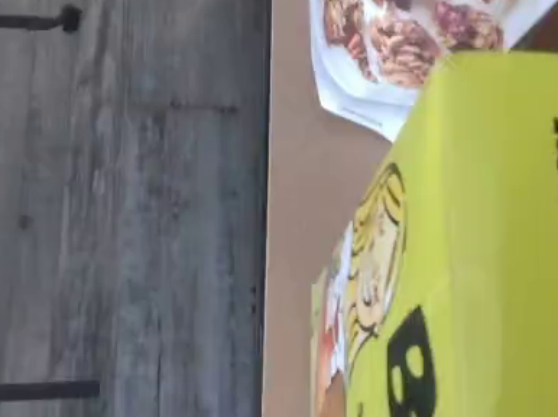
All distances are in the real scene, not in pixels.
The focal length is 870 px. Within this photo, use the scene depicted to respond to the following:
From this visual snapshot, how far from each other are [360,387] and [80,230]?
2.943 ft

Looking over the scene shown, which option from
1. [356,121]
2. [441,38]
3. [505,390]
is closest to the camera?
[505,390]

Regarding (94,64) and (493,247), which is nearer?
(493,247)

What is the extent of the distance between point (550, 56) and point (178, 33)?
1.03m

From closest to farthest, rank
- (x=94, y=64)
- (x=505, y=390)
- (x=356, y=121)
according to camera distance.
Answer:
(x=505, y=390) → (x=356, y=121) → (x=94, y=64)

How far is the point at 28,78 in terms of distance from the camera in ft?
3.63

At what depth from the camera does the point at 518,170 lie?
5.28 inches

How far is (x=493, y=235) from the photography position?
0.13 m

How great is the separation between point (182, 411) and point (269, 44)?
71.4 centimetres

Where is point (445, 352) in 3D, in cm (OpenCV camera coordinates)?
(2.5, 2.2, 12.8)

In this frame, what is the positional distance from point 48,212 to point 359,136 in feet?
2.62

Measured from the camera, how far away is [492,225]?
131mm

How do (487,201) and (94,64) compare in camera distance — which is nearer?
(487,201)

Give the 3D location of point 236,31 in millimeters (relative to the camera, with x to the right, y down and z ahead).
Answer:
(-53, -226, 1144)

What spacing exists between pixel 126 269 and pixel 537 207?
3.026 feet

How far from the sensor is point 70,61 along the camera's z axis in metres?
1.12

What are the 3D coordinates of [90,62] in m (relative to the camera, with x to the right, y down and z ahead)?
(-0.230, -0.178, 1.119)

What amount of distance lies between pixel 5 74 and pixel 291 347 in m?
0.92

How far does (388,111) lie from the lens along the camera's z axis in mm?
284

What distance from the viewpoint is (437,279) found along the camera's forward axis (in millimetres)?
133

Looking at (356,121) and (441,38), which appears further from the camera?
(356,121)

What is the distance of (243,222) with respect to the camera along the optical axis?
1051 mm

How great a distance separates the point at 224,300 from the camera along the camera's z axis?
1.02 m
